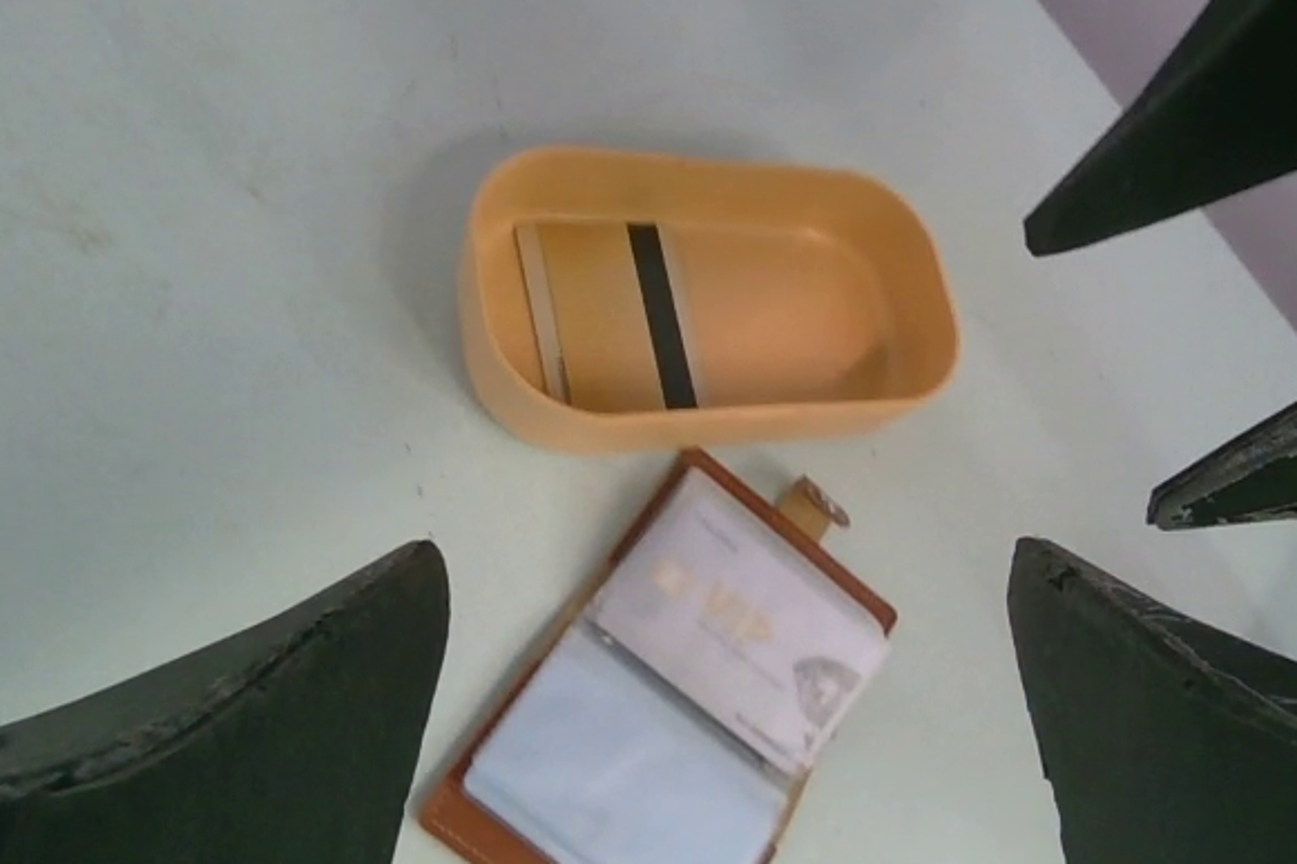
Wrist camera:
What would a ruler say the pale credit card is, lengthwise in cm? Round it.
Probably 9 centimeters.

Judging by the image, how wide do you think the pale credit card is in cm? Round it.
About 6 centimeters across.

Which object, the orange tray or the card holder near column 603, row 766, has more distance to the camera?
The orange tray is more distant.

